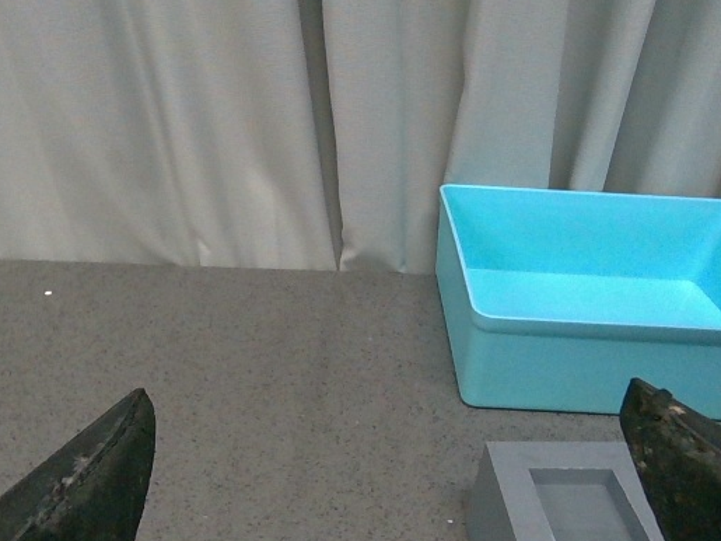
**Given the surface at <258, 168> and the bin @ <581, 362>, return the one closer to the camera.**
bin @ <581, 362>

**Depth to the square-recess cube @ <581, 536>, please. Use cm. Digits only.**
30.2

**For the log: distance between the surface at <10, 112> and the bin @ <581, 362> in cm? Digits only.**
57.7

